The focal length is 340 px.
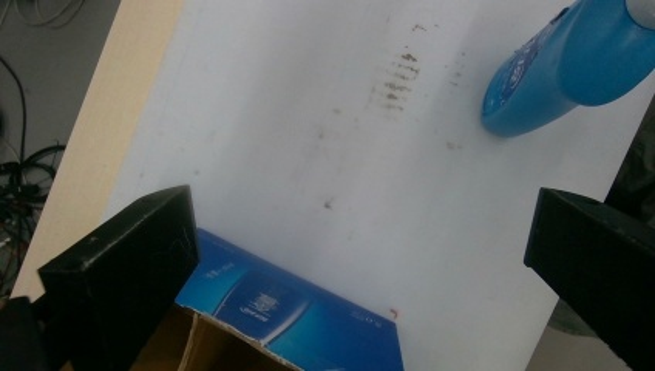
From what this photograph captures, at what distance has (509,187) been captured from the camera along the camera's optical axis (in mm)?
344

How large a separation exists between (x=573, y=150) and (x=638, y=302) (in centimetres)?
34.2

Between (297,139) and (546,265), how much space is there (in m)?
0.306

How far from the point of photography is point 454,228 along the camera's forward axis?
1.147 ft

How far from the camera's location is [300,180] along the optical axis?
0.369 meters

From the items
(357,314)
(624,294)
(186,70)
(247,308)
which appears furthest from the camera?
(186,70)

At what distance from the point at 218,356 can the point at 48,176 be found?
1.209m

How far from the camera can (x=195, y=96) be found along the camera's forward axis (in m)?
0.384

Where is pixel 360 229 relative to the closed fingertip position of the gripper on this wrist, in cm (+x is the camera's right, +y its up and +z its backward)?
(2.7, -4.1, -24.9)

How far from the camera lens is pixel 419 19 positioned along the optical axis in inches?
13.96

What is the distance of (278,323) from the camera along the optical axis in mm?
247

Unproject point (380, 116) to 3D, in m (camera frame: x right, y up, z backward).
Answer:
(0.059, 0.073, -0.359)

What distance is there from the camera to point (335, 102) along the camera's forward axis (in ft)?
1.197

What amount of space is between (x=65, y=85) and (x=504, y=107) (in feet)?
4.498

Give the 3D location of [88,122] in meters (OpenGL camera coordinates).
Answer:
(-0.303, 0.079, -0.424)

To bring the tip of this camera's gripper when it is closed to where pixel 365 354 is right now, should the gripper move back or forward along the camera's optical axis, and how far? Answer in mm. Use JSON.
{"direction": "forward", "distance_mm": 148}

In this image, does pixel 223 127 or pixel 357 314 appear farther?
pixel 223 127

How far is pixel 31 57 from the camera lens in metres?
1.145

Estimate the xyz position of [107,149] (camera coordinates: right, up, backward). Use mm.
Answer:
(-276, 45, -419)

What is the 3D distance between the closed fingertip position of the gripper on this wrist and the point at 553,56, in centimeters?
19.3

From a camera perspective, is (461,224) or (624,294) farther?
(461,224)

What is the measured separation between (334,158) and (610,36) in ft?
0.788

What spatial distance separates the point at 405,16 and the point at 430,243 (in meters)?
0.244

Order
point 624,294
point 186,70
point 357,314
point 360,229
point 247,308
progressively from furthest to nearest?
point 186,70 → point 360,229 → point 357,314 → point 247,308 → point 624,294

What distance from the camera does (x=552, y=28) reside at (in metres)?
0.233

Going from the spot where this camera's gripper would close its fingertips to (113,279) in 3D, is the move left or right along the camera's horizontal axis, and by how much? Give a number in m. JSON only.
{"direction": "left", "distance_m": 0.051}

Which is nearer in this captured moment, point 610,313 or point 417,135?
point 610,313
